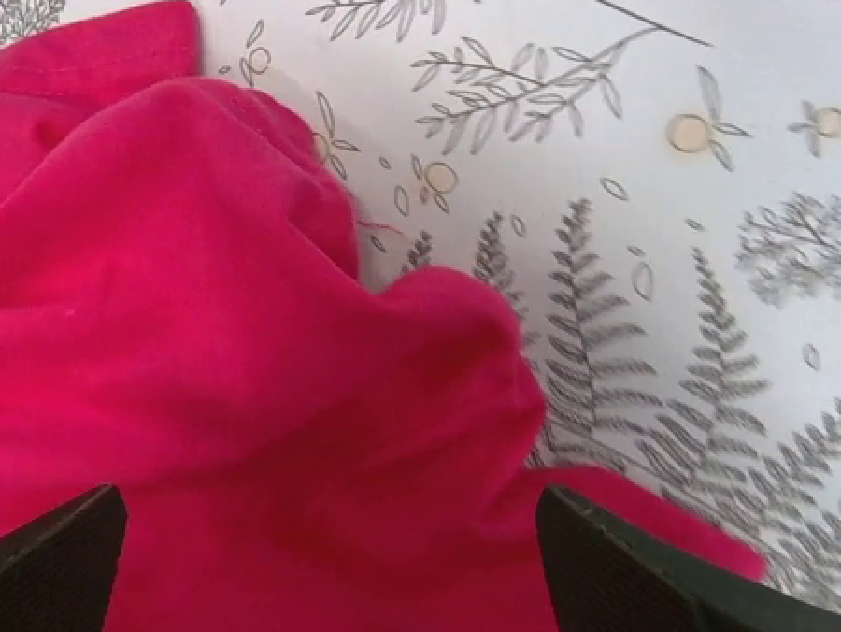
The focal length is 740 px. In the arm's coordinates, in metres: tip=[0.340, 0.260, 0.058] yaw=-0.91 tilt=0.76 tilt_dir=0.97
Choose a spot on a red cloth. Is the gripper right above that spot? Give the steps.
Red cloth: at (204, 399)
Spot straight below the gripper: (366, 466)
Offset right in the image ≈ -0.035 m
Offset up in the image ≈ 0.017 m
Image right, in the arm's axes = (cos(yaw), sin(yaw)) = (cos(-0.91), sin(-0.91)) = (0.614, -0.790)
Image up, in the arm's axes = (-sin(yaw), cos(yaw)) = (0.790, 0.614)
Move = offset right · image right + offset up · image up = -0.035 · (0.614, -0.790) + 0.017 · (0.790, 0.614) = (-0.008, 0.038) m
Goal = tip + move = (0.340, 0.260) + (-0.008, 0.038) = (0.332, 0.298) m
Length of the move = √((-0.008)² + 0.038²) = 0.039 m
Lined up (within 0.02 m)? 0.039 ≥ 0.02, so no
